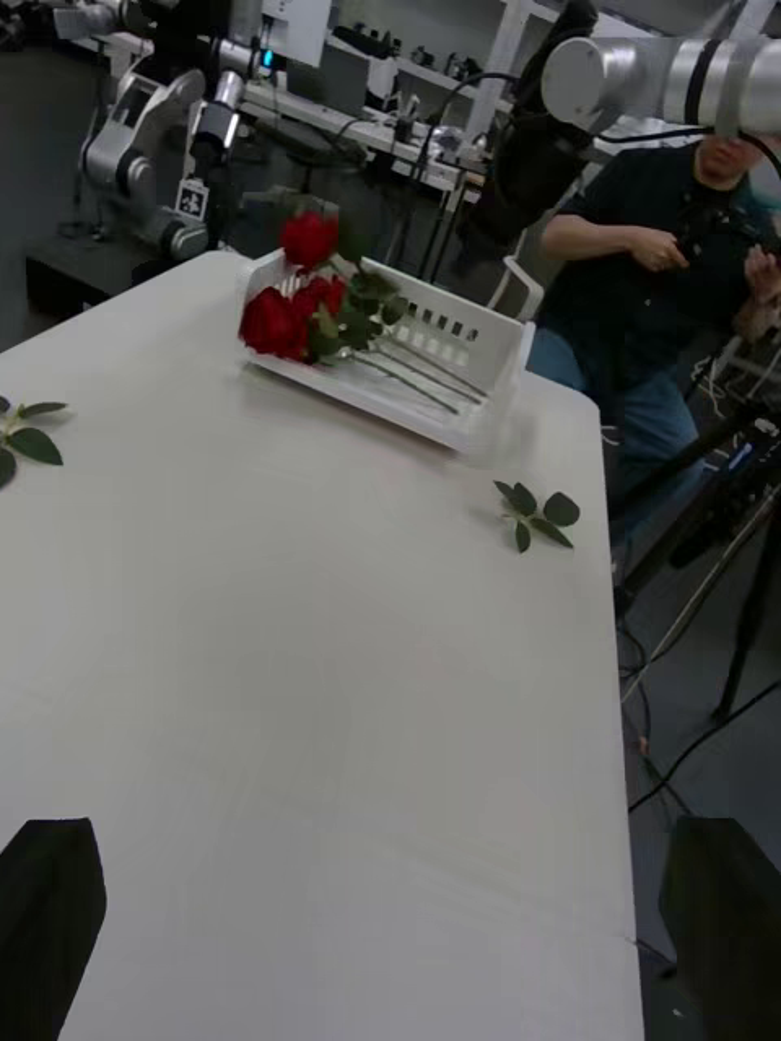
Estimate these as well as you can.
> Tell me how far into the scene the red rose bloom at (308, 239) sits, measured from the camera. Measure in inches. Tell me briefly.
I'd estimate 32.4in.
> Width of the red rose bloom at (308, 239) please. Measure in inches. Tell me briefly.
The red rose bloom at (308, 239): about 2.9in.
